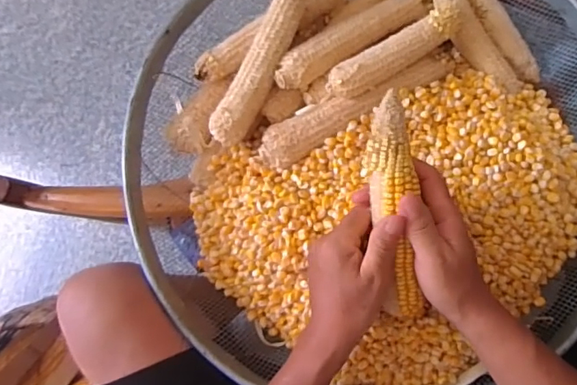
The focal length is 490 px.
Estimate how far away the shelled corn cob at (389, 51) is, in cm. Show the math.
Edge pixels: (329, 92), (446, 26)
Real size ≈ 13.6 cm
Apparent size = √((446 - 329)² + (92 - 26)²) = 134 px
Depth = focal length · real size / apparent size = 490 · 13.6 / 134 = 49.7 cm
